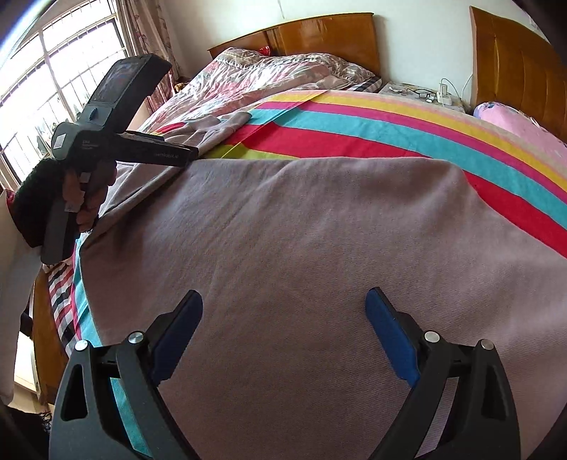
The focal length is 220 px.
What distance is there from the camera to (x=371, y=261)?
0.438 feet

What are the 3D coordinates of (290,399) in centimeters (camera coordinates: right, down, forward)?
(0.3, 9.0, 9.4)

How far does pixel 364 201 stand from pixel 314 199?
1.56 inches

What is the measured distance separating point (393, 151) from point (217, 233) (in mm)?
201

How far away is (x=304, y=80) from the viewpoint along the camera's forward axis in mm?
917

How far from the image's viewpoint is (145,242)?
195 mm

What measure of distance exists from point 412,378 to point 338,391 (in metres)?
0.05

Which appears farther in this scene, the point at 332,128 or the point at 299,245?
the point at 332,128

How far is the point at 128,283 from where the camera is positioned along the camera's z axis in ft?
0.55

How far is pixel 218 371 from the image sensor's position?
111mm

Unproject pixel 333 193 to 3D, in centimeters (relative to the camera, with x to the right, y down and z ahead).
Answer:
(3.8, -3.2, 16.8)

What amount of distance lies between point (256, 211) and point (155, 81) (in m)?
0.16

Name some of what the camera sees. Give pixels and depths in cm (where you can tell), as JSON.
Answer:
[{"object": "wooden headboard", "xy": [326, 38]}, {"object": "window", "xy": [46, 71]}, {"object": "pants", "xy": [301, 247], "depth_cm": 15.3}]

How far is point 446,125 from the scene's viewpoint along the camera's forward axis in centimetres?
22.4

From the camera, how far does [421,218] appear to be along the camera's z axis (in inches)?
5.37

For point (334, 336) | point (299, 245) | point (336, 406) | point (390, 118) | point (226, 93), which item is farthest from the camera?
point (226, 93)

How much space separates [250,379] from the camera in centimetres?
10.6

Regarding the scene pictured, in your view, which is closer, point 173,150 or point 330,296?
point 330,296
